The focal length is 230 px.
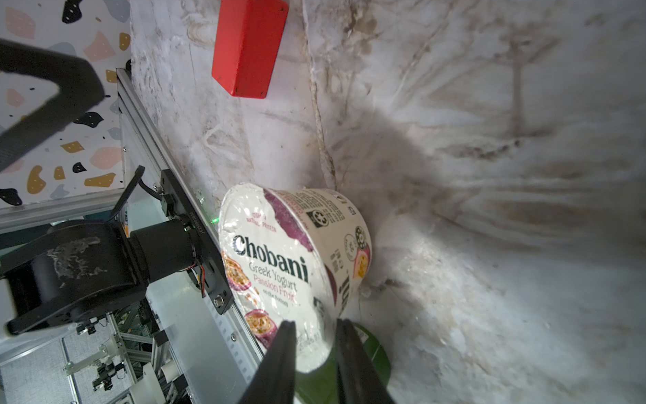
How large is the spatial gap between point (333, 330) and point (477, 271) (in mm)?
74

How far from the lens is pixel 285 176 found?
0.594ft

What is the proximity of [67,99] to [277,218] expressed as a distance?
9.7 centimetres

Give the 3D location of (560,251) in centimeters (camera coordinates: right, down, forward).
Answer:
(9.2, 1.8, 9.3)

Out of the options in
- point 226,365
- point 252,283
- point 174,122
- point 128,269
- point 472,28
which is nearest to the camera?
point 472,28

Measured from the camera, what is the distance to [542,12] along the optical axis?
0.082 m

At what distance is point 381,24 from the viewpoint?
0.376ft

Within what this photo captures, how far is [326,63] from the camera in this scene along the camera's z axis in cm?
13.7

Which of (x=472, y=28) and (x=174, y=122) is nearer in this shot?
(x=472, y=28)

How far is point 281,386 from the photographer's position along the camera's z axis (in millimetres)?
63

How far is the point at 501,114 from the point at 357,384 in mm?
105

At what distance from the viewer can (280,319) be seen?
110mm

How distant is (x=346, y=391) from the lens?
65mm

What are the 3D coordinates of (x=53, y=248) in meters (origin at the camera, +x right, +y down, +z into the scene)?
(-0.238, 0.038, 0.195)

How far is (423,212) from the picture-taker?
122 mm

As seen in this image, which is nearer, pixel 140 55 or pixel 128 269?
pixel 128 269

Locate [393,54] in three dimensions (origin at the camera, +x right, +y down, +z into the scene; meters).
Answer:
(0.034, -0.068, 0.114)

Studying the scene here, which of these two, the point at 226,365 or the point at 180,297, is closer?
the point at 226,365

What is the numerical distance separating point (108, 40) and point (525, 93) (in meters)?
0.528

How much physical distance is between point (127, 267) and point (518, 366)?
1.064 ft

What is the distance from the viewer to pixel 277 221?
0.324 ft

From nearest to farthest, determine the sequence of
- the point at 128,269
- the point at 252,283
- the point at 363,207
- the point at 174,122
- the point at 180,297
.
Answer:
1. the point at 252,283
2. the point at 363,207
3. the point at 128,269
4. the point at 174,122
5. the point at 180,297
